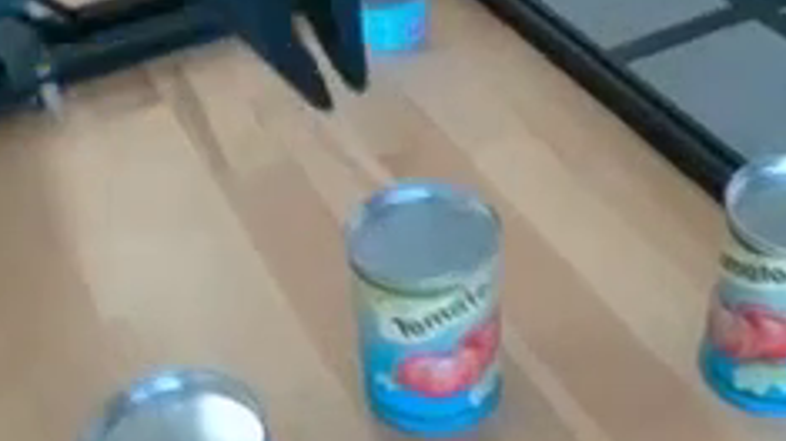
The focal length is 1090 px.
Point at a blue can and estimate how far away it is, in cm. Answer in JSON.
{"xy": [423, 228], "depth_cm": 46.3}
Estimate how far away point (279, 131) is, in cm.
69.5
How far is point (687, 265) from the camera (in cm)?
57.7
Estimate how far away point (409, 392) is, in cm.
48.8
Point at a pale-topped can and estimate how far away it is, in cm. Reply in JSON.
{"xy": [178, 439], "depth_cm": 39.0}
